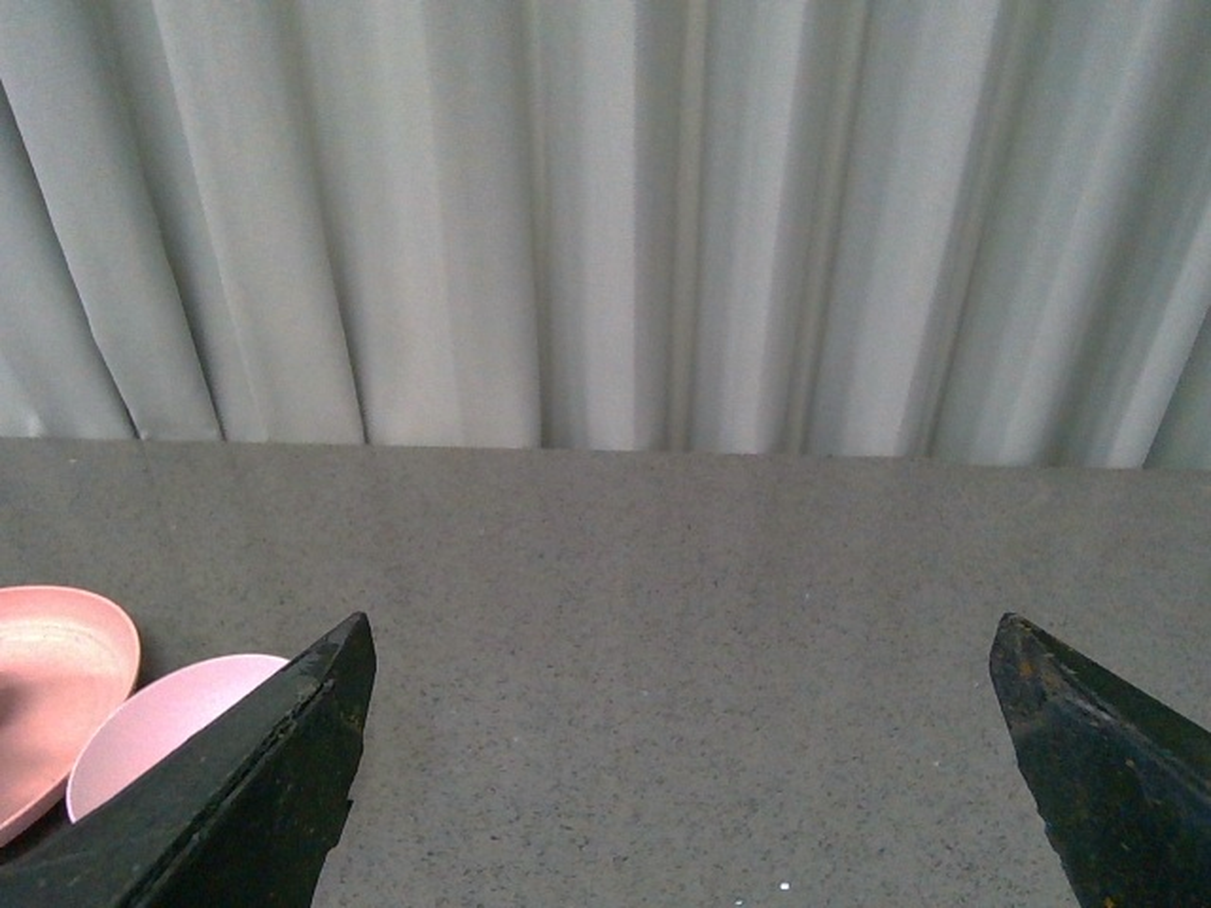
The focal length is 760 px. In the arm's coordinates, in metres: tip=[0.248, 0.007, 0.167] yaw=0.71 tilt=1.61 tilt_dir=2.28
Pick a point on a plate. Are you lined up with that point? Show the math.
Plate: at (175, 708)
Where the gripper would land if lowered straight down: below the picture
Gap right in the picture ≈ -0.258 m
Gap up in the picture ≈ 0.228 m
Picture right, in the arm's axes = (cos(yaw), sin(yaw)) = (cos(0.71), sin(0.71)) = (0.758, 0.652)
Picture up, in the arm's axes = (-sin(yaw), cos(yaw)) = (-0.652, 0.758)
Move = gap right * picture right + gap up * picture up = -0.258 * (0.758, 0.652) + 0.228 * (-0.652, 0.758) = (-0.344, 0.005) m
New position = tip + move = (0.248, 0.007) + (-0.344, 0.005) = (-0.096, 0.012) m
Distance to move = sqrt((-0.344)^2 + 0.005^2) = 0.344 m
Lined up (within 0.02 m)? 0.344 >= 0.02, so no
